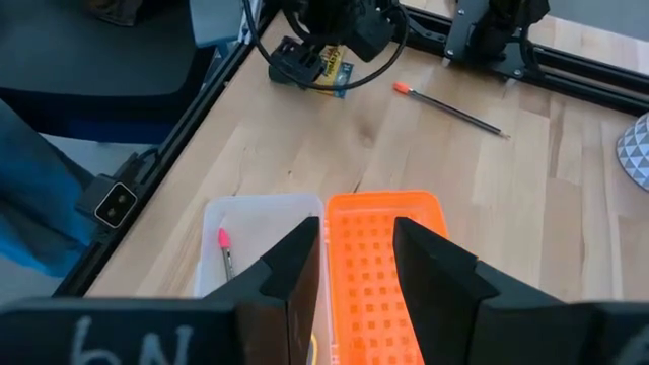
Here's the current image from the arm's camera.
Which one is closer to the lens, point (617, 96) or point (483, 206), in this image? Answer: point (483, 206)
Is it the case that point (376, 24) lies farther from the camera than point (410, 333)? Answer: Yes
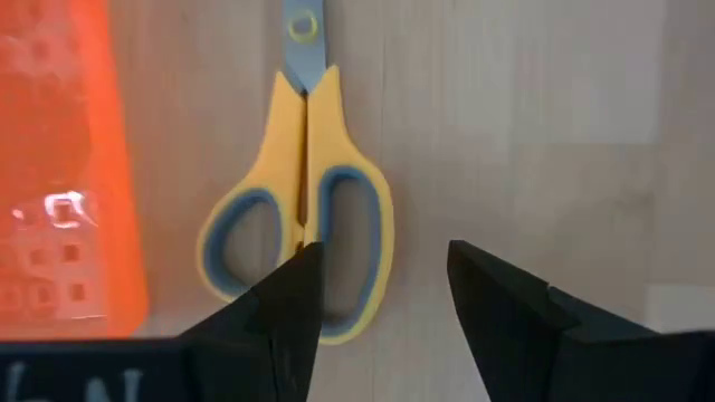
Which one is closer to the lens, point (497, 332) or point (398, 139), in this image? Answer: point (497, 332)
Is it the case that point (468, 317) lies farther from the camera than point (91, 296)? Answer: No
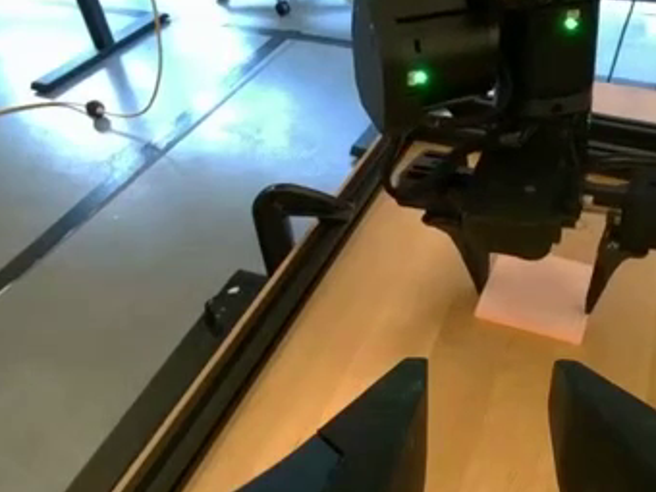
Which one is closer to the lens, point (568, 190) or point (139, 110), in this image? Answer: point (568, 190)
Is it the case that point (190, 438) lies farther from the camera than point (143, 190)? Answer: No
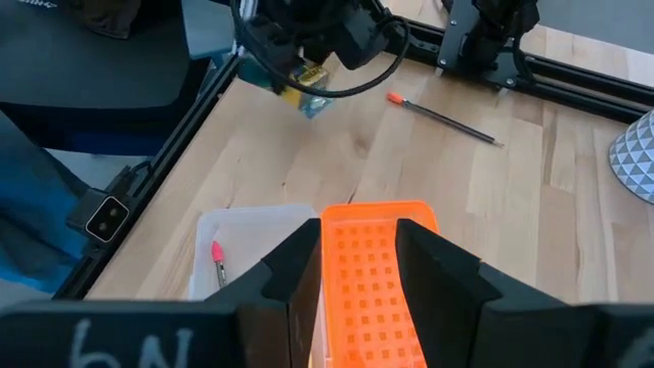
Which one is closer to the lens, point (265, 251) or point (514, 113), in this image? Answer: point (265, 251)
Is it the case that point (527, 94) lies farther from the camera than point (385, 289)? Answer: Yes
